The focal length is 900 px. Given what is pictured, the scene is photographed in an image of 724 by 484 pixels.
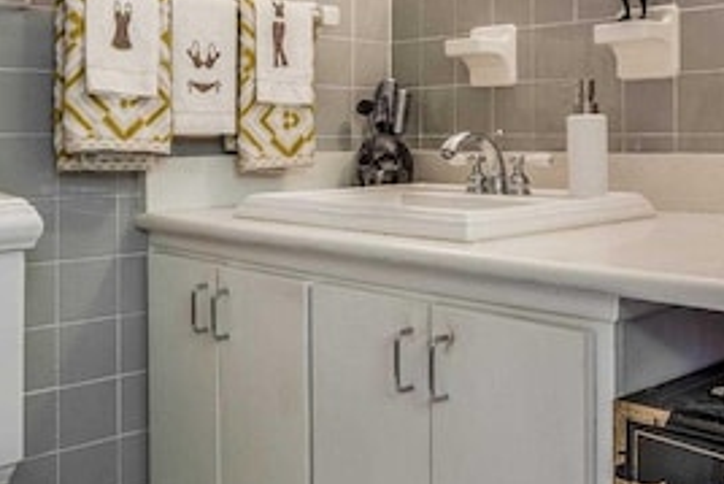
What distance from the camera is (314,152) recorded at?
213 centimetres

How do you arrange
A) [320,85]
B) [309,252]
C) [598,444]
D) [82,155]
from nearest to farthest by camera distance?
1. [598,444]
2. [309,252]
3. [82,155]
4. [320,85]

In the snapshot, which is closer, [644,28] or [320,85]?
[644,28]

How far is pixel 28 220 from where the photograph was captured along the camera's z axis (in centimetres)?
151

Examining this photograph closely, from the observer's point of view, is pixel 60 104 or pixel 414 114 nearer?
pixel 60 104

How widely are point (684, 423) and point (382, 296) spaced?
0.50 m

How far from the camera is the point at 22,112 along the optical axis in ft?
5.81

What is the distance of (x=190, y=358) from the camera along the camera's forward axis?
1.82 m

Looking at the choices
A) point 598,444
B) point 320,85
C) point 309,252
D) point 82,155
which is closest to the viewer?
point 598,444

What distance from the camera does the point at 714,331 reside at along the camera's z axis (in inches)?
48.2

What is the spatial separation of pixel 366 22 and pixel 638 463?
145 cm

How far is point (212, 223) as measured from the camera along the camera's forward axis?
171 cm

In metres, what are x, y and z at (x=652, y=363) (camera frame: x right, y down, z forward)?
(0.37, 0.16, 1.13)

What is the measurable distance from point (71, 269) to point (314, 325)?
606mm

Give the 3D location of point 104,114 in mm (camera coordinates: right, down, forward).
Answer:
(-482, -245, 1755)

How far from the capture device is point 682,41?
5.31 feet

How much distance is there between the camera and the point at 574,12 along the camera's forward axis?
1.81 meters

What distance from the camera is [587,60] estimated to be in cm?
180

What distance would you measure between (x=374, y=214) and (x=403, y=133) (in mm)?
785

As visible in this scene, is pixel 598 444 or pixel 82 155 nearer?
pixel 598 444

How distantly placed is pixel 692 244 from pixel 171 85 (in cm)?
109

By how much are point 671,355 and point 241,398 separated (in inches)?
32.1

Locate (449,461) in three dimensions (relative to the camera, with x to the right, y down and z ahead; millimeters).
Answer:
(128, 305, 1281)
